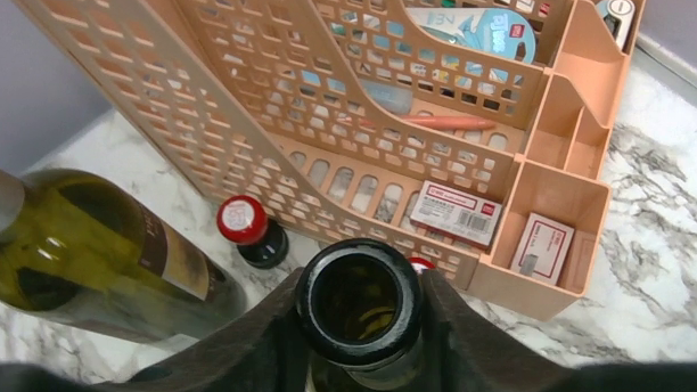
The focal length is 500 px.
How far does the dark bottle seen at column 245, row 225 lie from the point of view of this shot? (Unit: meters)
Approximately 0.354 m.

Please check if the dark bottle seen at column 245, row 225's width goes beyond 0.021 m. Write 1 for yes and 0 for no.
1

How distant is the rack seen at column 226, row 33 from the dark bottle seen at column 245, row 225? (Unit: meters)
Around 0.134 m.

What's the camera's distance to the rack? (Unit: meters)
It's roughly 0.342 m from the lens.

